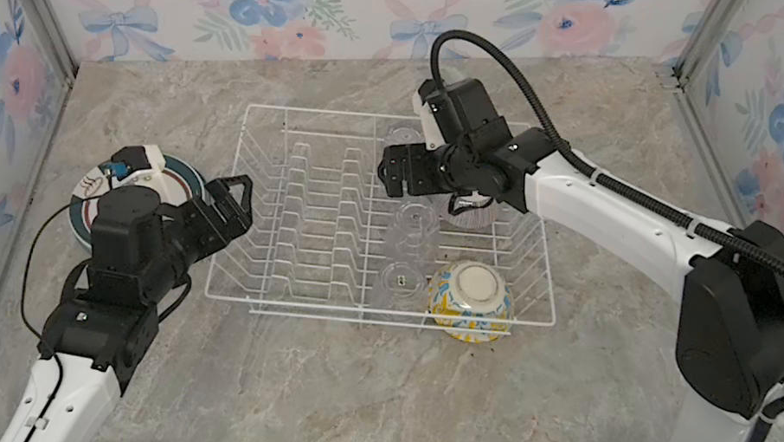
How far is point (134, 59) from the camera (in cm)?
124.5
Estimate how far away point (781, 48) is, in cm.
101.7
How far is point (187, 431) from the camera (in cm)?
83.1
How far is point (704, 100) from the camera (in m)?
1.210
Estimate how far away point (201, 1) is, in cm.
114.6
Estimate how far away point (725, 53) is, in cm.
115.7
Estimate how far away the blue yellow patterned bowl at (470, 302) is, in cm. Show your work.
Real span ≈ 10.8 cm
Endpoints: (470, 261), (470, 343)
Span in the image = 343 − 261 = 82 px
Focal length ≈ 650 px
Distance from the camera = focal length × real span / span in the image = 650 × 10.8 / 82 = 85.6 cm
